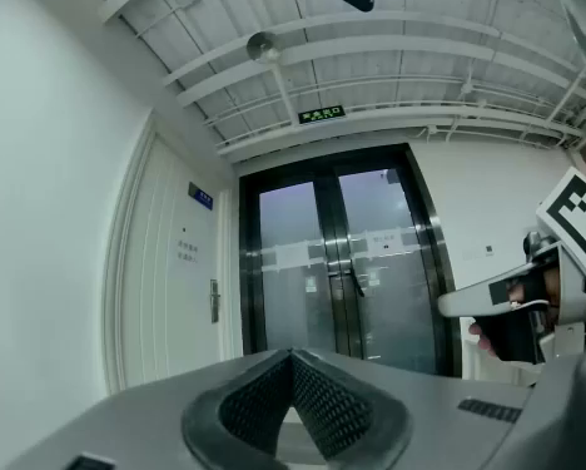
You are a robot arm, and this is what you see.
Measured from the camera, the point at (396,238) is 1.59 meters away.
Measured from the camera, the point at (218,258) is 1.47 meters away.
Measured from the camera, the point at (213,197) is 1.56 meters away.
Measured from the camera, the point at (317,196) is 1.88 meters away.
